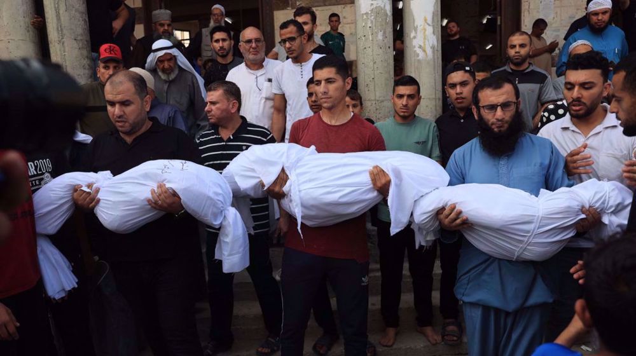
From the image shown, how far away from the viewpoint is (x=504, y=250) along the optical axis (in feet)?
8.68

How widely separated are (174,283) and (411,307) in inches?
79.9

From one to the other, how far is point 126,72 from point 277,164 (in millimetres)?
1107

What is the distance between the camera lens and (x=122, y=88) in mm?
3041

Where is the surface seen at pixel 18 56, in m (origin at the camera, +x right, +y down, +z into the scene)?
(-2.89, -1.17, 5.23)

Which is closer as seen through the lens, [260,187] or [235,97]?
[260,187]

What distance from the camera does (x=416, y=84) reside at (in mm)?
3947

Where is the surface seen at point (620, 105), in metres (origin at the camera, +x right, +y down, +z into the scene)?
(1.38, -0.33, 2.47)

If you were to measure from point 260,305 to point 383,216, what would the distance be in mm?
1104

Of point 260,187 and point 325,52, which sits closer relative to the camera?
point 260,187

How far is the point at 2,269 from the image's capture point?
8.71 feet

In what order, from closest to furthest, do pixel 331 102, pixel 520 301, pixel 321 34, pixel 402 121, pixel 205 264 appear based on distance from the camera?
1. pixel 520 301
2. pixel 331 102
3. pixel 402 121
4. pixel 205 264
5. pixel 321 34

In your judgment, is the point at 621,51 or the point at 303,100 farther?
the point at 621,51

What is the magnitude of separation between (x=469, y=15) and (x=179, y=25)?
24.1 feet

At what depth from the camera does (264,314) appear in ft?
12.6

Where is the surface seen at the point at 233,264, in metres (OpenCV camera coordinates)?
(-0.44, 0.45, 2.84)

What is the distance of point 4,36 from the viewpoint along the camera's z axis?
5.14 m

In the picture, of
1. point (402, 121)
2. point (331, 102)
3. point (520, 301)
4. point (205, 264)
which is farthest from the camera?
point (205, 264)

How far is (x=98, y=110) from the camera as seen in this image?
4160mm

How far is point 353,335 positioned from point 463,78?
210 centimetres

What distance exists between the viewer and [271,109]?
4922 millimetres

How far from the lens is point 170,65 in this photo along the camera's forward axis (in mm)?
4836

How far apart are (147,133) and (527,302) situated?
7.42 ft
